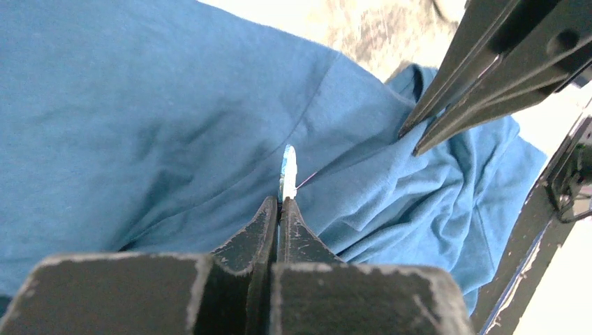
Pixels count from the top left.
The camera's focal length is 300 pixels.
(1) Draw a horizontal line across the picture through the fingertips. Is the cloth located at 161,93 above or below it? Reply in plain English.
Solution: The cloth located at 161,93 appears above the fingertips in the picture.
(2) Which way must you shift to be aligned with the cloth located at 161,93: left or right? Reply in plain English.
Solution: For alignment with the cloth located at 161,93, the direction of travel is left.
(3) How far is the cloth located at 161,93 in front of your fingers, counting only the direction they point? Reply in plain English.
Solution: The forward offset of the cloth located at 161,93 from the gripper's fingertips along the tool axis is 7 centimetres.
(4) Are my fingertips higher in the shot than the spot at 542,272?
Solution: Yes.
